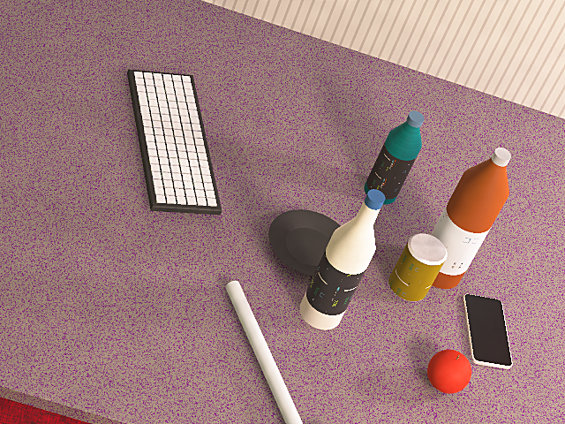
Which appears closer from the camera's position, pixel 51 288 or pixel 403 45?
pixel 51 288

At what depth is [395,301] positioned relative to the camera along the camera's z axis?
271.9 centimetres

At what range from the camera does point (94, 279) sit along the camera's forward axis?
255.1 cm

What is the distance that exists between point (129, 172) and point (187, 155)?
0.12 metres

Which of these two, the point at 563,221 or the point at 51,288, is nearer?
the point at 51,288

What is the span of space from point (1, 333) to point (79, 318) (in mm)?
134

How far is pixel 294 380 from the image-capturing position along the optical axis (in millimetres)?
2527

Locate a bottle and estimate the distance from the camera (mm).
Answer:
[342,267], 2510 mm

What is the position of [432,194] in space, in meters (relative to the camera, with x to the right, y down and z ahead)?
(0.290, -0.033, 2.943)

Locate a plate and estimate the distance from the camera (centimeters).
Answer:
(301,238), 275.2 centimeters

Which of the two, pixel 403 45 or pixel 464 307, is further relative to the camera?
pixel 403 45

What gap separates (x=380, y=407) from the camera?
100.03 inches

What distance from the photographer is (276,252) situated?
8.848 ft

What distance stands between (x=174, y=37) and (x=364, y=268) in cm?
76.8

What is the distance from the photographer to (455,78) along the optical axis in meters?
3.20

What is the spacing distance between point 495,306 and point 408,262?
21.2 cm

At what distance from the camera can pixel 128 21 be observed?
3034 mm

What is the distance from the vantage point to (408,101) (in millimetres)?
3119

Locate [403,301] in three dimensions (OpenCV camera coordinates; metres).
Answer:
(0.216, 0.161, 2.724)
